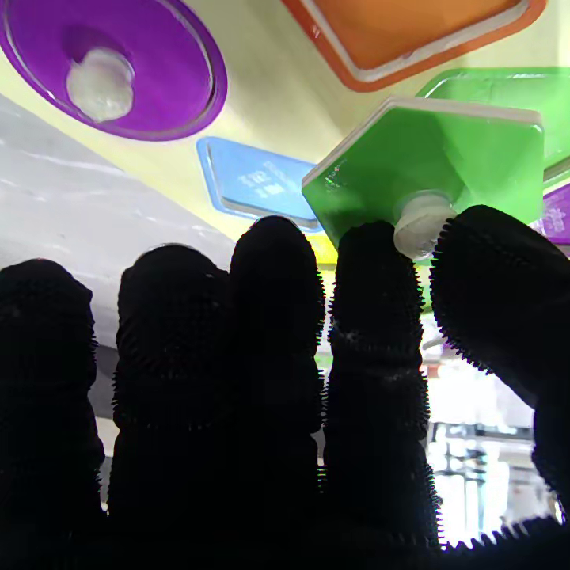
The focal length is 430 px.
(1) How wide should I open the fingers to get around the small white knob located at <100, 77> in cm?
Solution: 1.4 cm.
